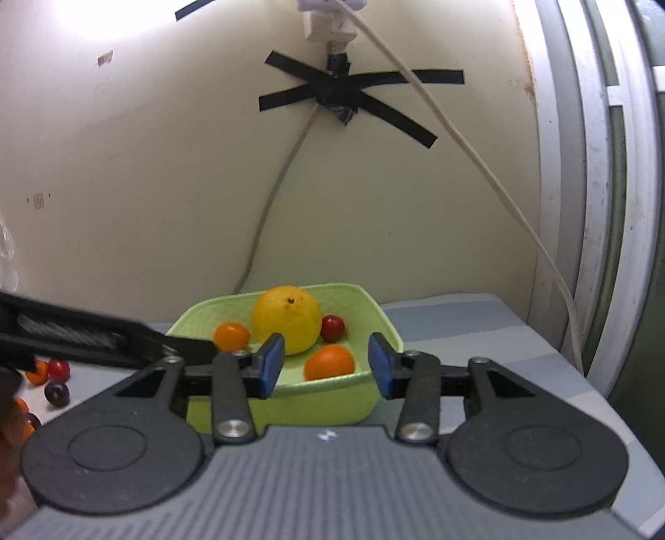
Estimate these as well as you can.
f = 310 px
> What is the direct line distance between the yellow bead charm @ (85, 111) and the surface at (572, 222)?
Not in the image.
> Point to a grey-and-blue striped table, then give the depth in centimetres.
(478, 332), 27.3 centimeters
